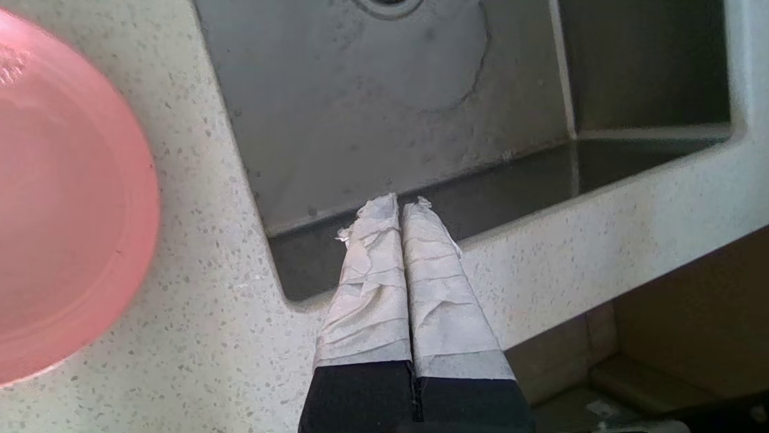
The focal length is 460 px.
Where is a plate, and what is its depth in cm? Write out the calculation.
Pixel: (12, 198)
Opposite edges: (34, 24), (34, 375)
Apparent size = 375 - 24 = 351 px
True size ≈ 17.9 cm
Depth = focal length × true size / apparent size = 460 × 17.9 / 351 = 23.5 cm
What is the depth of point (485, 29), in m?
0.59
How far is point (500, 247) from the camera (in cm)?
36.7
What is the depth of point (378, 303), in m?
0.09
